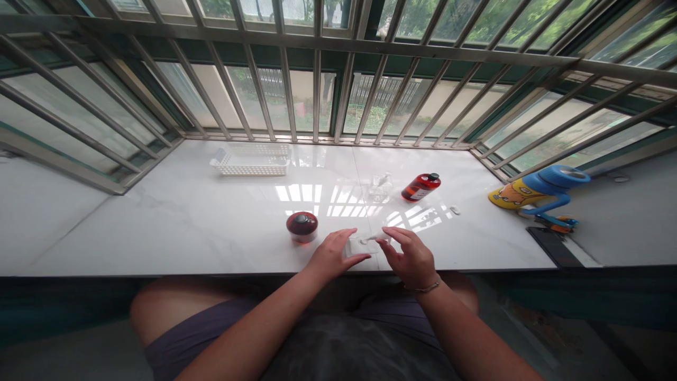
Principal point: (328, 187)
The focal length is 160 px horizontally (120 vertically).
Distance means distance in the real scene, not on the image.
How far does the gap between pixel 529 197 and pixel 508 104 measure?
504 mm

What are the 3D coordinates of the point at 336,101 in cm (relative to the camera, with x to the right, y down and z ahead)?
(3.3, -46.0, 65.6)

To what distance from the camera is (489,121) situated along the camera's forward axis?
0.72 metres

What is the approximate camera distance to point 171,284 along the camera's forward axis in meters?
0.44

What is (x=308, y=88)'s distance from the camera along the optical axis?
6.30 metres

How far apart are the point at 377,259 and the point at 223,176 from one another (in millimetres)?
635

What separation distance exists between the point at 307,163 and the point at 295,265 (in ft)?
2.22

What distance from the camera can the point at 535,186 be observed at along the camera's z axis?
19.20 inches

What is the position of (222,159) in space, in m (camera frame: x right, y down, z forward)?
(-0.392, -0.141, 0.608)

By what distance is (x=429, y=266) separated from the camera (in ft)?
0.96

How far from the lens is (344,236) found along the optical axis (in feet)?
1.26

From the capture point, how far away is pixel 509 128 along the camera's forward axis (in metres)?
0.73

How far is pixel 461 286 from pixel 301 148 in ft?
3.01

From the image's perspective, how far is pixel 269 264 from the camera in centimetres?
41.0

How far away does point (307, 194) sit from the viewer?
4.226ft

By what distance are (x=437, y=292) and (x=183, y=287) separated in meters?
0.61

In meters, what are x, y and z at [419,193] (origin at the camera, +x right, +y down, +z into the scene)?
(0.295, 0.022, 0.523)
